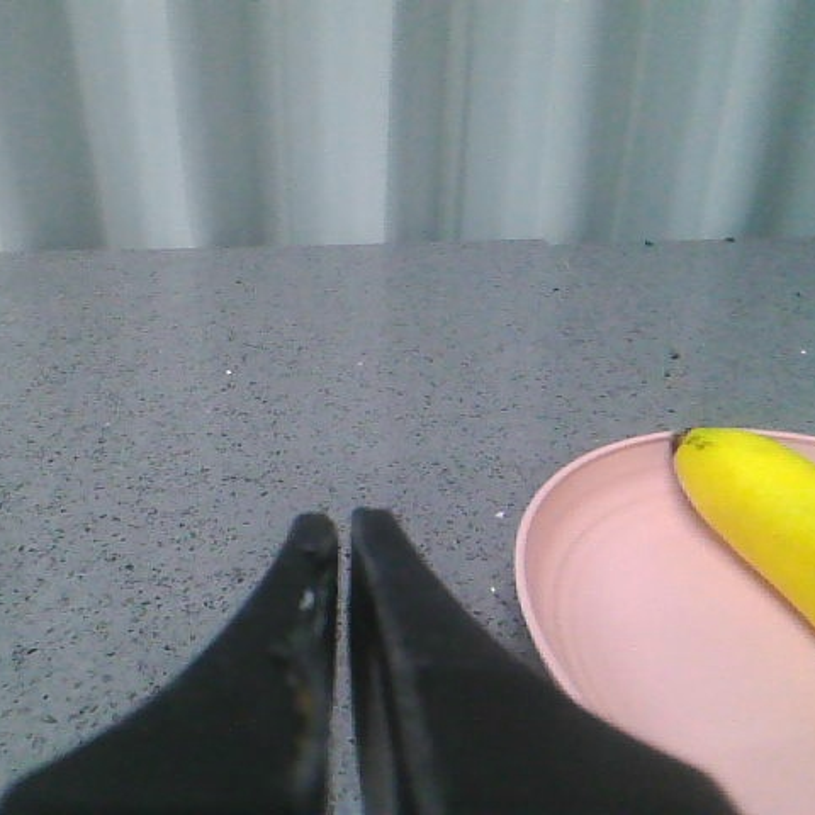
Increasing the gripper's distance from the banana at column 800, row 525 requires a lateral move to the left.
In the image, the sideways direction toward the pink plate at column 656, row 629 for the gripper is right.
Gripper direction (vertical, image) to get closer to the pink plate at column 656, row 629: down.
